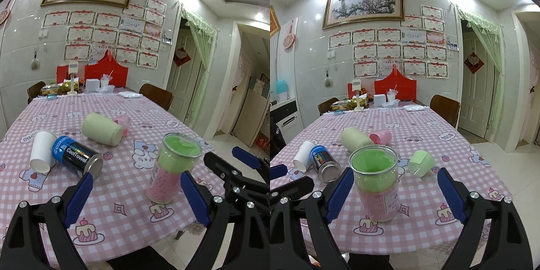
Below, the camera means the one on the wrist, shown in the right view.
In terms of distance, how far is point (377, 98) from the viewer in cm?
98.3

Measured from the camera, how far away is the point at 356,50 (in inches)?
43.12

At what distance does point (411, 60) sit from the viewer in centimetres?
124.4

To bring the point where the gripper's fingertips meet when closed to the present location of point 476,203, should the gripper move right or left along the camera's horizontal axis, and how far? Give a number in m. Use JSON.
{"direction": "right", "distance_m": 0.056}

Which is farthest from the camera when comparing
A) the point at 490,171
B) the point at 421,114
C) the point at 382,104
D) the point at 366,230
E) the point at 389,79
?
the point at 389,79

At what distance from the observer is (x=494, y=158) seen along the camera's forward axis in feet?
5.03

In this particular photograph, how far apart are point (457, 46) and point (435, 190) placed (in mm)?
1651

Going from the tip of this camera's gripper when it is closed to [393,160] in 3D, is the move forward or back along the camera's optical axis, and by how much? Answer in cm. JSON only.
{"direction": "forward", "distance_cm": 4.3}

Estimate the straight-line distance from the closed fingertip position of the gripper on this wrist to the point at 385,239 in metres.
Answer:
0.15

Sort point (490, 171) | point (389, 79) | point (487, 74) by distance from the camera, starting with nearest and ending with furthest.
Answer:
1. point (490, 171)
2. point (389, 79)
3. point (487, 74)

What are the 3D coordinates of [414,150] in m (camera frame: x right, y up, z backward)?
(0.034, -0.050, -0.431)

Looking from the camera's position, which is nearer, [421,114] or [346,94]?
[421,114]

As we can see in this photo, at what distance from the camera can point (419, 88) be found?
1393 mm

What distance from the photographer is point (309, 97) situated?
1.20 m

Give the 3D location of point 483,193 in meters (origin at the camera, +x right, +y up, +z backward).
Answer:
(0.197, -0.141, -0.247)

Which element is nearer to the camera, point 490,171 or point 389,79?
point 490,171

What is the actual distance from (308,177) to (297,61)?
5.806 feet

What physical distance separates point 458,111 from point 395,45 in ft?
3.21

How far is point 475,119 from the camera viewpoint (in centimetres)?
213.9

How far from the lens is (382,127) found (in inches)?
23.64

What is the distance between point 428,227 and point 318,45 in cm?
175.5

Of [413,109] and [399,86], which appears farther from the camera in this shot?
[399,86]

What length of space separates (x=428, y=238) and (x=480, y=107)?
2341 millimetres

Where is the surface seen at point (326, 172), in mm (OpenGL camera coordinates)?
(-180, -87, -247)

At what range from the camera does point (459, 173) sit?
0.32 m

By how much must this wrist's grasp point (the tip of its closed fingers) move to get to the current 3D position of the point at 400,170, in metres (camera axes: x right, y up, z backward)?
(-0.003, -0.058, -0.207)

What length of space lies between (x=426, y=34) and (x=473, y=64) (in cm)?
120.8
